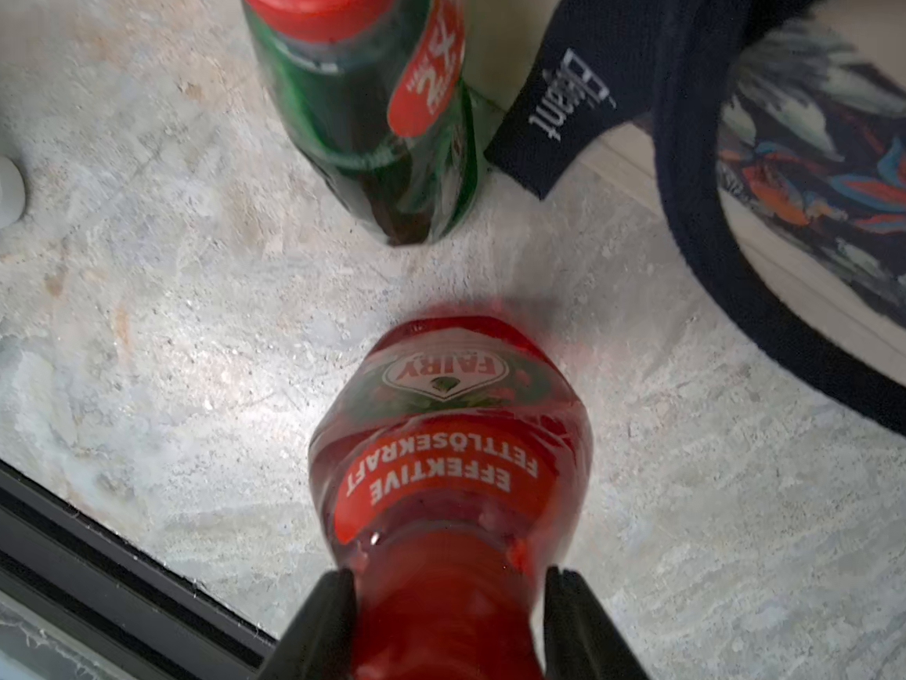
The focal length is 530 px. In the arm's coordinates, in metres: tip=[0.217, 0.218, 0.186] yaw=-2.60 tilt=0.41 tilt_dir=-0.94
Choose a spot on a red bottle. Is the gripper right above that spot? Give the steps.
Red bottle: at (449, 441)
Where the gripper would land: (443, 602)
Offset right in the image: about 0.000 m
Offset up in the image: about 0.022 m
Image right, in the arm's axes = (cos(yaw), sin(yaw)) = (cos(-2.60), sin(-2.60)) = (-0.857, -0.516)
Image up, in the arm's axes = (-sin(yaw), cos(yaw)) = (0.516, -0.857)
Move = offset right * image right + offset up * image up = 0.000 * (-0.857, -0.516) + 0.022 * (0.516, -0.857) = (0.011, -0.019) m
Target = tip + move = (0.217, 0.218) + (0.011, -0.019) = (0.228, 0.199) m
Length of the move = sqrt(0.011^2 + (-0.019)^2) = 0.022 m
Lined up (within 0.02 m)? 0.022 >= 0.02, so no
